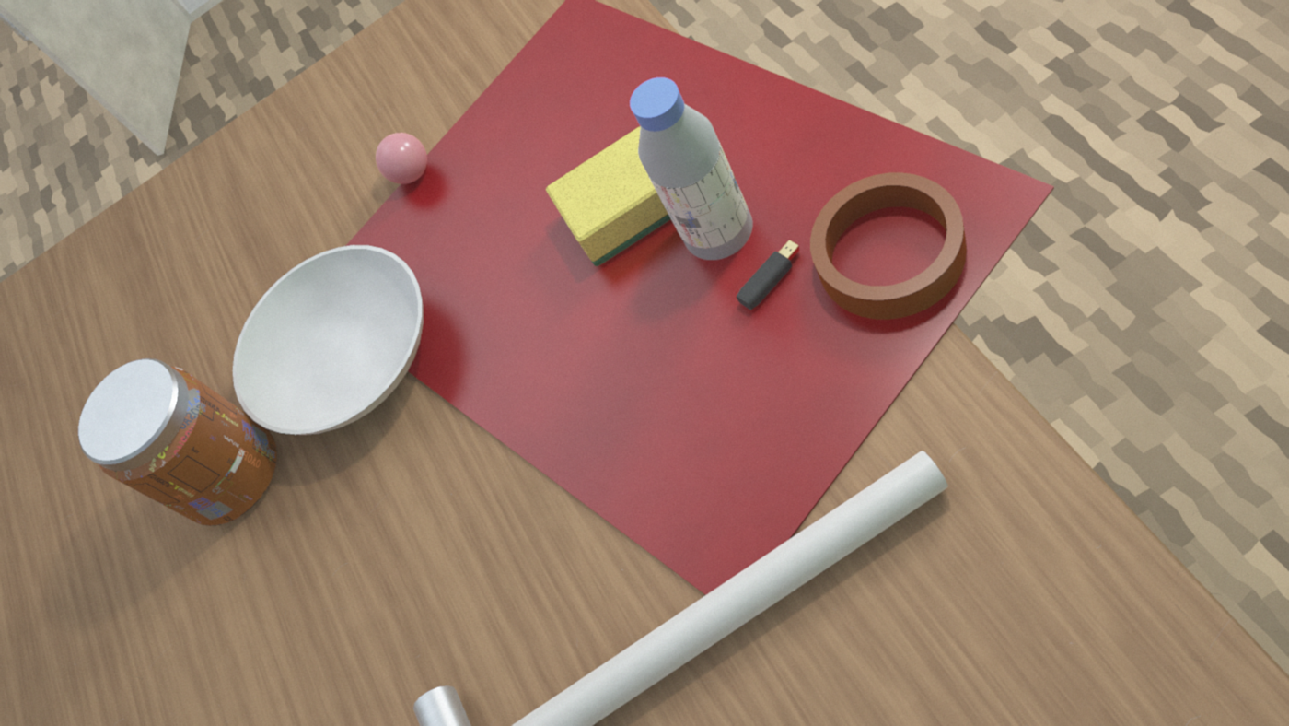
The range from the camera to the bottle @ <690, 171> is 70.2 centimeters.
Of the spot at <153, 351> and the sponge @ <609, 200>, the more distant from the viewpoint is the spot at <153, 351>.
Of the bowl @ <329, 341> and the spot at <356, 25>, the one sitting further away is the spot at <356, 25>.
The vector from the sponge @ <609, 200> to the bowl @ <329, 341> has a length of 24.4 centimeters.
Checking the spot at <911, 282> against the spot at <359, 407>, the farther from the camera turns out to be the spot at <359, 407>.
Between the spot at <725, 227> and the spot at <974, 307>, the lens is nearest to the spot at <725, 227>.
